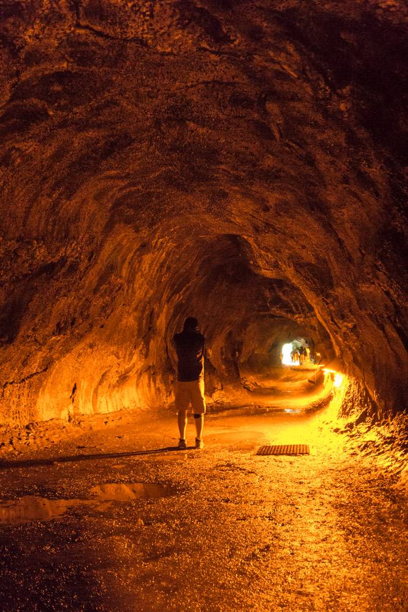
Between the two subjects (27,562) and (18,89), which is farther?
(18,89)

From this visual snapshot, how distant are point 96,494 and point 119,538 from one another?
1123mm

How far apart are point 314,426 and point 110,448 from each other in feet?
10.3

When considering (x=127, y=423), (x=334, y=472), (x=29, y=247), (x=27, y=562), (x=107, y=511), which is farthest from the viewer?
(x=127, y=423)

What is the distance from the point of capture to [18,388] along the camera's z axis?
703cm

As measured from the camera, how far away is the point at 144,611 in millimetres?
2359

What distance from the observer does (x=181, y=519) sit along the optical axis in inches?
140

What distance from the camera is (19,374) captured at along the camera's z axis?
23.0 ft

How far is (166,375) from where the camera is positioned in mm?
11156

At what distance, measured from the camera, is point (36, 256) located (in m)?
6.25

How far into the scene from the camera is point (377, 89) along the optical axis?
3.62 metres

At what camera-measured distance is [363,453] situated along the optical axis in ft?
16.5

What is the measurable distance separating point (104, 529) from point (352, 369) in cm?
531

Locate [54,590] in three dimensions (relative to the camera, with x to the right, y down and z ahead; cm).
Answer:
(-76, 145, 253)

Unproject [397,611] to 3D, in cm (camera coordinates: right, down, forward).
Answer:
(92, 145, 236)

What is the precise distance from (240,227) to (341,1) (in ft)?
16.5

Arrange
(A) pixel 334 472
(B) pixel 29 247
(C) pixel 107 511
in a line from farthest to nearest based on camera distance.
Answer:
(B) pixel 29 247 → (A) pixel 334 472 → (C) pixel 107 511

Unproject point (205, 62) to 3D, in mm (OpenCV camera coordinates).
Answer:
(10, -2064, 4199)

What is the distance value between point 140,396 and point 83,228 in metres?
4.69

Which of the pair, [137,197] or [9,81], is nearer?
[9,81]

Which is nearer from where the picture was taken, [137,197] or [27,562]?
[27,562]

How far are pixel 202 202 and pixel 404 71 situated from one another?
4.28m

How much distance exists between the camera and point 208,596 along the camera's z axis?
8.19ft
